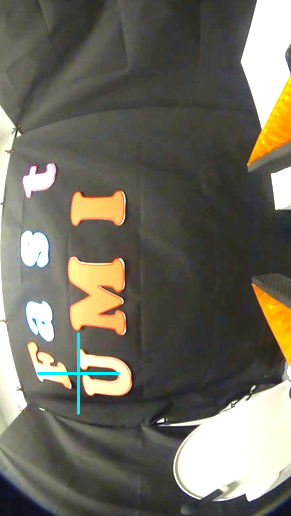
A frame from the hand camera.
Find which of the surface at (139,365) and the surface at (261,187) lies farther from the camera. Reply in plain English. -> In this photo, of the surface at (139,365) and the surface at (261,187), the more distant one is the surface at (139,365).
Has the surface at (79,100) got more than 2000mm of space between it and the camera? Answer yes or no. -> No.
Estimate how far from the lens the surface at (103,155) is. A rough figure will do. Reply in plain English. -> The z-distance from the camera to the surface at (103,155) is 1040mm.
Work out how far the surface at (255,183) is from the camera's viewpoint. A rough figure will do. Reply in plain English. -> In this image, the depth of the surface at (255,183) is roughly 989mm.
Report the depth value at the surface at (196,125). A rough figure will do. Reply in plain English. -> From the viewpoint of this photo, the surface at (196,125) is 986mm away.
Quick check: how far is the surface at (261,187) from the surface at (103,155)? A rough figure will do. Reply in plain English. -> A straight line from the surface at (261,187) to the surface at (103,155) would be 1013mm long.
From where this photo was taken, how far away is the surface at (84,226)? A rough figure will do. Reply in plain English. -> Relative to the camera, the surface at (84,226) sits at a depth of 1073mm.
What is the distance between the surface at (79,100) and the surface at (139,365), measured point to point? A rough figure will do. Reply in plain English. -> The surface at (79,100) and the surface at (139,365) are 1553mm apart.
